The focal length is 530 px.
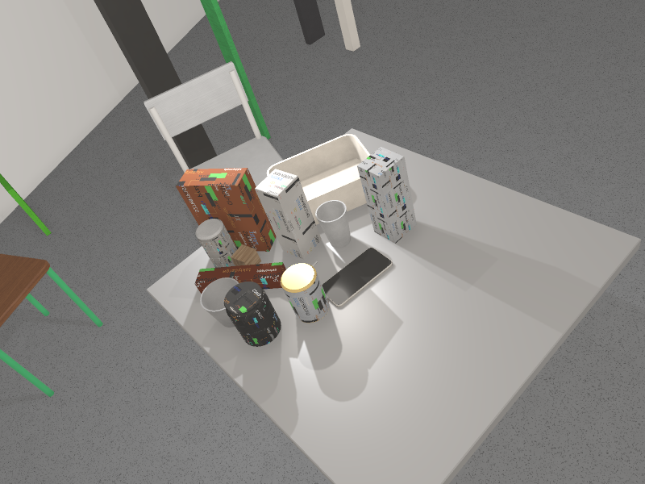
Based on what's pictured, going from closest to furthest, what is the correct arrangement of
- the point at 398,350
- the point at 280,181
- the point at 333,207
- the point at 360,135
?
the point at 398,350 → the point at 280,181 → the point at 333,207 → the point at 360,135

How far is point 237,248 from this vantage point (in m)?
1.28

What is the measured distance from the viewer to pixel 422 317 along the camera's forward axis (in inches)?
40.17

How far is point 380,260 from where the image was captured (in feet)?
3.73

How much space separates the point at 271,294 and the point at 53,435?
1629 mm

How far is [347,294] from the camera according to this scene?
3.594 feet

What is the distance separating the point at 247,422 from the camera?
6.660ft

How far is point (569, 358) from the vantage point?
187.8cm

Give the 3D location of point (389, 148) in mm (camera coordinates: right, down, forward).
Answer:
(179, -253, 1417)

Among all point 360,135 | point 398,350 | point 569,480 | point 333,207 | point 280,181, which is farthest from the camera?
point 569,480

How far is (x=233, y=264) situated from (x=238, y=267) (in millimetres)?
44

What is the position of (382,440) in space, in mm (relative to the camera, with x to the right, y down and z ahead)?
(100, 329, 875)

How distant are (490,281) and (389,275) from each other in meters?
0.20

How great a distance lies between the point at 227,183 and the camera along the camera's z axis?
1125 mm

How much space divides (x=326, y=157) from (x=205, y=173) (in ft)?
1.17

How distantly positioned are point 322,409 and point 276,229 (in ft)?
1.39

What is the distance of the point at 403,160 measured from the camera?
106.3 centimetres

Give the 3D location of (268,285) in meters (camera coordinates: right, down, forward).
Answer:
(-0.119, 0.097, 1.166)

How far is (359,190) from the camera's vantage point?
1.26 m

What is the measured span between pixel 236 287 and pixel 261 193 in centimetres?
20.8

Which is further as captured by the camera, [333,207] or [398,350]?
[333,207]

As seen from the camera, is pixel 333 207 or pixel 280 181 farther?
pixel 333 207

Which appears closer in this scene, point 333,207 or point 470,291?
point 470,291
